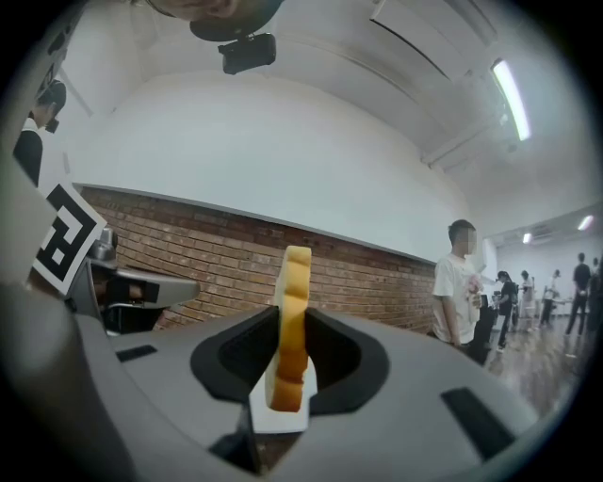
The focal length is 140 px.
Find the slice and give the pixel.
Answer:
(293, 321)

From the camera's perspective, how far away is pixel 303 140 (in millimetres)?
902

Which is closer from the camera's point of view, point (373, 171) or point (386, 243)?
point (386, 243)

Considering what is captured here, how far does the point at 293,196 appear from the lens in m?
0.80

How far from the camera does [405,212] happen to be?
1.05 metres

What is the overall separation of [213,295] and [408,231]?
1.48 meters

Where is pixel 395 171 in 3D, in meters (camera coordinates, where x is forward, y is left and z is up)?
(1.127, -0.918, 0.646)

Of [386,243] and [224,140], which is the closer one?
[224,140]

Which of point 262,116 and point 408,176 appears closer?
point 262,116

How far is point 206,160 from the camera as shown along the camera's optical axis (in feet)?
2.29

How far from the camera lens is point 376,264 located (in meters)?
1.02

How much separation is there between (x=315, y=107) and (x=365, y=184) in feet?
2.88

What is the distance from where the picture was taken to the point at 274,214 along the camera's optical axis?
747mm

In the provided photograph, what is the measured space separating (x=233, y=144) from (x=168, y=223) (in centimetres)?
64.4

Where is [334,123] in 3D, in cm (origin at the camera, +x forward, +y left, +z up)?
(103.8, -32.2, 103.0)

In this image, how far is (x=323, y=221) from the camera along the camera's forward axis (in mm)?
814

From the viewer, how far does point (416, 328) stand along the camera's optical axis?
3.426 feet
